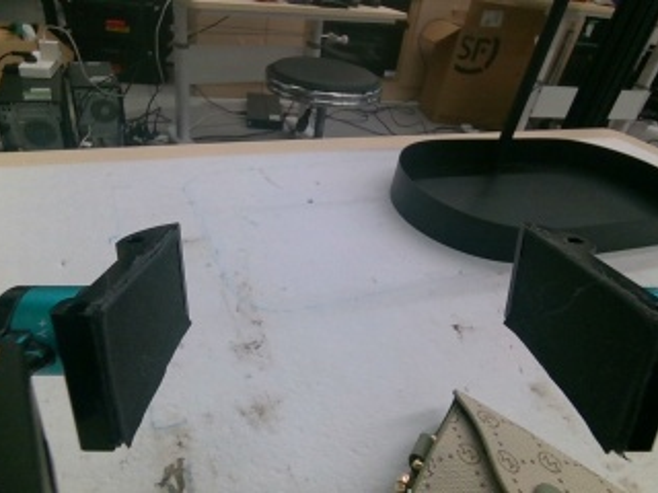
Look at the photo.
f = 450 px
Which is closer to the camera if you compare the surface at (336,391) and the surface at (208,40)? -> The surface at (336,391).
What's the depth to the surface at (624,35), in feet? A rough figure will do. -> 4 ft.
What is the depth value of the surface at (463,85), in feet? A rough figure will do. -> 9 ft.
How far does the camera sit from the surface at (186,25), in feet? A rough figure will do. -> 5 ft.
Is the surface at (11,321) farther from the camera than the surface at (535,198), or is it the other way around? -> The surface at (535,198).
